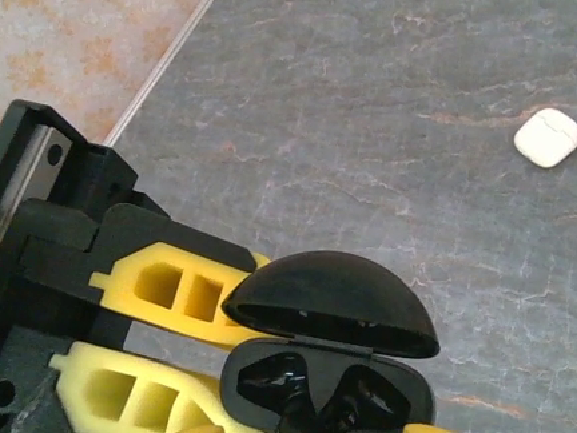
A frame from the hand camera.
does the camera sit more than 9.1 cm from the surface at [158, 225]
(Y/N)
Answer:
Y
how far away is the surface at [489, 282] from the camera in this shot
In centimetres, please. Round it.
Answer:
42
I need the actual distance from the surface at [489, 282] to the surface at [353, 130], not the on-screen one. In centimetres, please. Round it.
Answer:
21
Could you figure out which of the surface at [389, 294] and the surface at [537, 102] is farther away?
Answer:
surface at [537, 102]
How far off is the surface at [144, 255] from whoever took this picture? In centimetres, please. Round it.
Answer:
13
Please report the distance between the lens and the surface at [353, 130]. In centimetres, please. Round it.
Answer:
54
